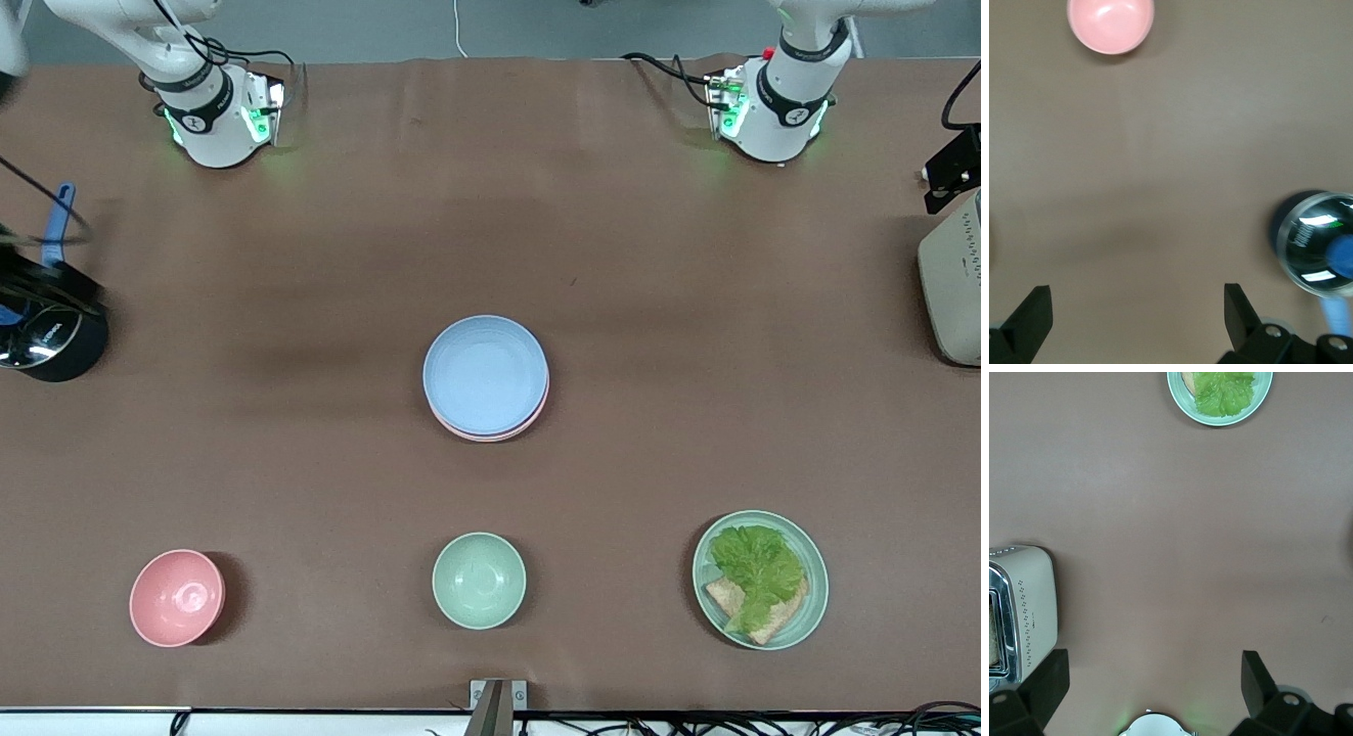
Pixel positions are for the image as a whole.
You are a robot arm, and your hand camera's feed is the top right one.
Prompt: gripper pushed 40 cm where it points... still short of the pot @ 1333,243? Yes or no?
Response: No

Prompt: How much left-right adjustment before the fingers are lined up with the pot @ 1333,243? Give it in cm.
Response: right 29.1

